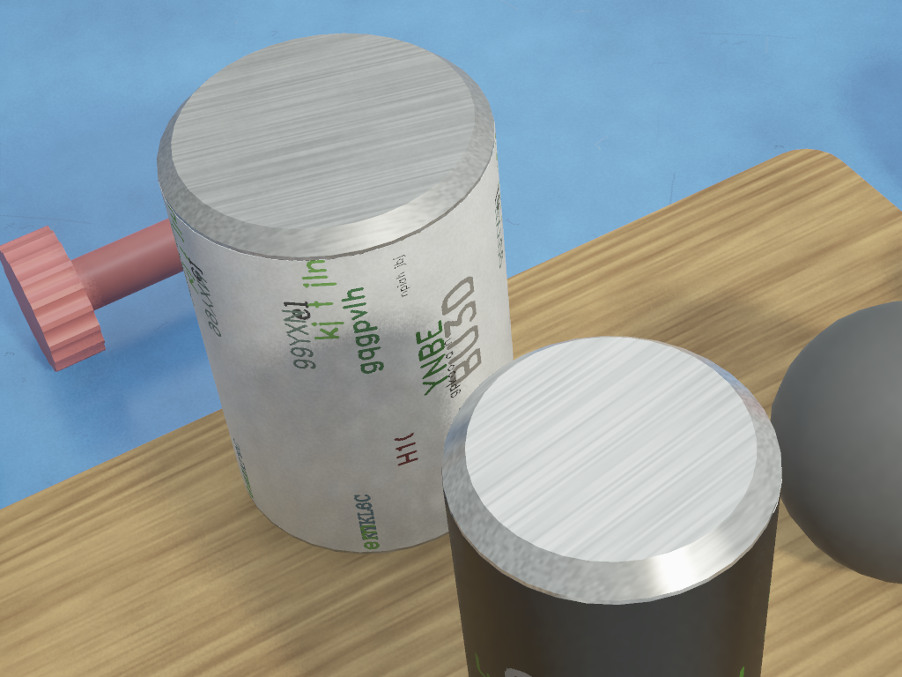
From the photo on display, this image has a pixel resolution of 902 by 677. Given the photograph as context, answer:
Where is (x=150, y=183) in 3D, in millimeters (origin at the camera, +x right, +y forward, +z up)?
(-95, 509, 49)

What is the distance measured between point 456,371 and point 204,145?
7.5 centimetres

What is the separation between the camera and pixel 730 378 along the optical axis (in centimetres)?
25.9

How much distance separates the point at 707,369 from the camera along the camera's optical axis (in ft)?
0.84

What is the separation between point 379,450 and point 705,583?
0.14 meters

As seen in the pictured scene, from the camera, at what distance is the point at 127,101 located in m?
0.54

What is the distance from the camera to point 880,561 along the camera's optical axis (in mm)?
355

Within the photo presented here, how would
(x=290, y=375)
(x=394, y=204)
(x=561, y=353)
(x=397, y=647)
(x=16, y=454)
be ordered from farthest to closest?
(x=16, y=454)
(x=397, y=647)
(x=290, y=375)
(x=394, y=204)
(x=561, y=353)

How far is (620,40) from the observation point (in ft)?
1.77

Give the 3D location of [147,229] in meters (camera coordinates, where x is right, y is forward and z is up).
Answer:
(-0.086, 0.454, 0.031)

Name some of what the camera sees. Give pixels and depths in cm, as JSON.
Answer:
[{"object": "can", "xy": [342, 275], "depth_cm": 32.8}]

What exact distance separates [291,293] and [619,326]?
142mm

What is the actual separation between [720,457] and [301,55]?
163 mm

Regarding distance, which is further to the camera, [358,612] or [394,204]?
[358,612]

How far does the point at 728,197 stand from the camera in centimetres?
48.2

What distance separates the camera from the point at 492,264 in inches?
14.12

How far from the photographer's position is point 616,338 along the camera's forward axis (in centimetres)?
26.4

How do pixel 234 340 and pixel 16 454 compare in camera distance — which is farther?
pixel 16 454
